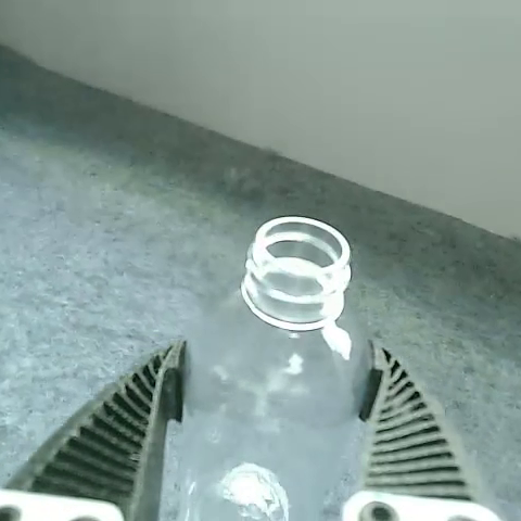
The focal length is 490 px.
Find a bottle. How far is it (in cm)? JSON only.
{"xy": [278, 364], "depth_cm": 10.2}
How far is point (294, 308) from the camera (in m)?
0.10
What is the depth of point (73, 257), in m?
0.35
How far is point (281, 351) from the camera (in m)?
0.10
